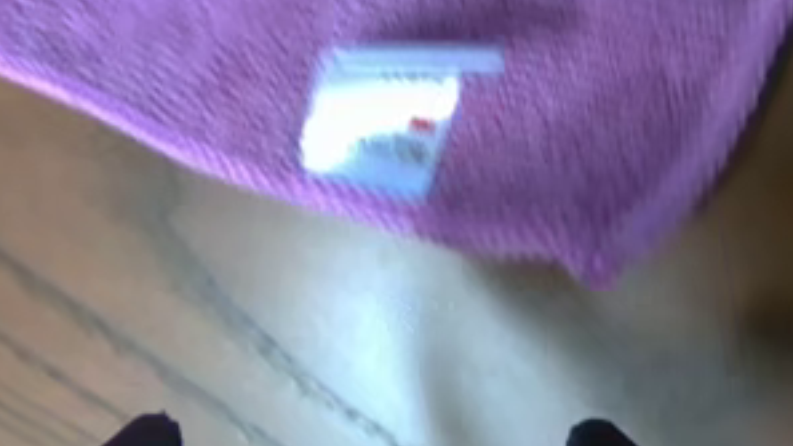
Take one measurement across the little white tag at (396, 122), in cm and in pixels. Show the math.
Real size ≈ 2.1 cm
Edges: (379, 190), (416, 45)
Size in pixels = √((416 − 379)² + (190 − 45)²) = 150 px
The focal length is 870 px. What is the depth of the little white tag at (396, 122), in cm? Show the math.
Distance from the camera = focal length × real size ÷ size in pixels = 870 × 2.1 ÷ 150 = 12.2 cm
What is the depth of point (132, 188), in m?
0.16
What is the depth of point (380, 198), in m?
0.12
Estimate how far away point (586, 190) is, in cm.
11.6
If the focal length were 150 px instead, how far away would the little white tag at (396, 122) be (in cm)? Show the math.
Distance from the camera = focal length × real size ÷ size in pixels = 150 × 2.1 ÷ 150 = 2.1 cm
